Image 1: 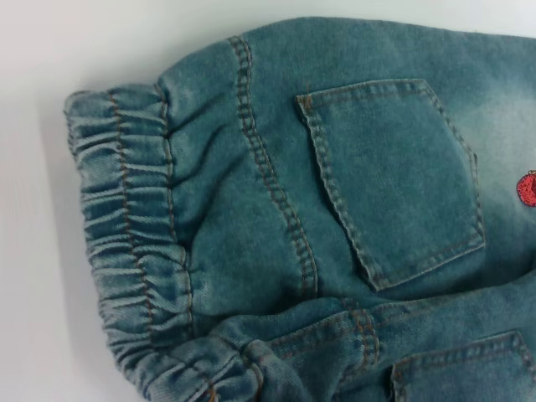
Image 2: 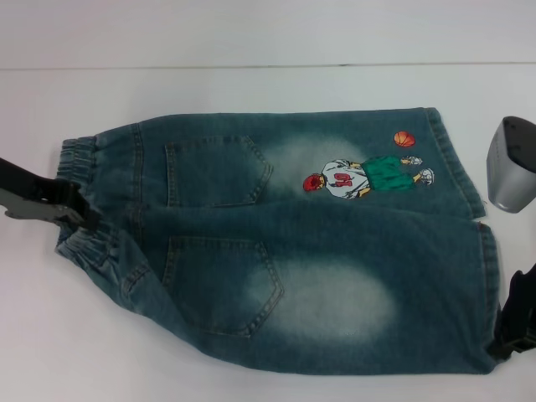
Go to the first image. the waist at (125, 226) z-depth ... 20.3 cm
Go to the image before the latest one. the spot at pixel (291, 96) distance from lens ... 26.3 cm
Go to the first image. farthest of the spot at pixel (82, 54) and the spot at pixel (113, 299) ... the spot at pixel (82, 54)
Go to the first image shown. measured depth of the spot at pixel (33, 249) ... 20.1 cm
